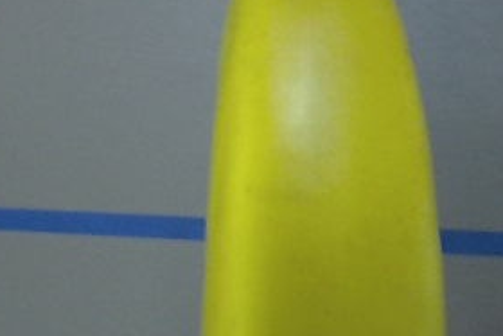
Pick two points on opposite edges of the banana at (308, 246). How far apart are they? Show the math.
Physical size: about 3.8 cm
Edge pixels: (207, 244), (438, 249)
Size in pixels = sqrt((438 - 207)^2 + (249 - 244)^2) = 231 px
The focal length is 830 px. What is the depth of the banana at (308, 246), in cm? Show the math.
Depth = focal length * physical size / size in pixels = 830 * 3.8 / 231 = 13.7 cm
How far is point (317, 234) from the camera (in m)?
0.128
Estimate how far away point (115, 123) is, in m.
0.383
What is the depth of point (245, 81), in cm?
14.3
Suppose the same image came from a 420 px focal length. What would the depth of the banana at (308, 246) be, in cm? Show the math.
Depth = focal length * physical size / size in pixels = 420 * 3.8 / 231 = 6.9 cm
